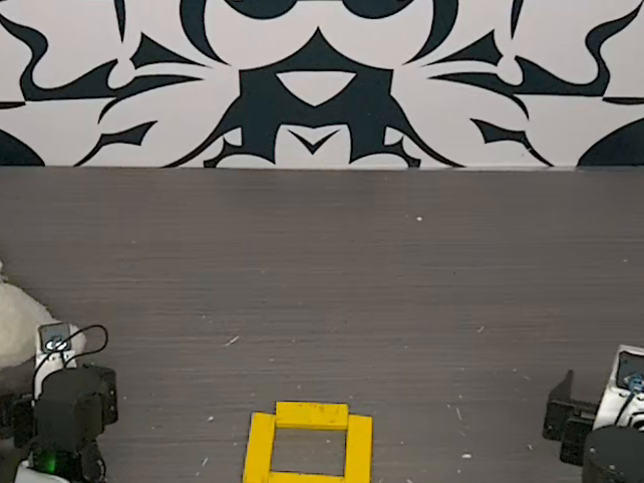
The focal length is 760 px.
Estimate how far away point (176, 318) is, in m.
1.05
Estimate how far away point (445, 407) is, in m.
0.98
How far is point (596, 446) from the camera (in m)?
0.65
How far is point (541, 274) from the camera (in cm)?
111.5
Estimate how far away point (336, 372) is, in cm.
101.6
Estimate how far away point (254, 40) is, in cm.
108.6
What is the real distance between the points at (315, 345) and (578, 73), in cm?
57.2
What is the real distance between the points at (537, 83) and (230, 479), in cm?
73.0
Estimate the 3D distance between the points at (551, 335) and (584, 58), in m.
0.41
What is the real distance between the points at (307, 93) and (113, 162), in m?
0.34
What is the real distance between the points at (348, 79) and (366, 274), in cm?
29.6
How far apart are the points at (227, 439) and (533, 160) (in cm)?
69.5
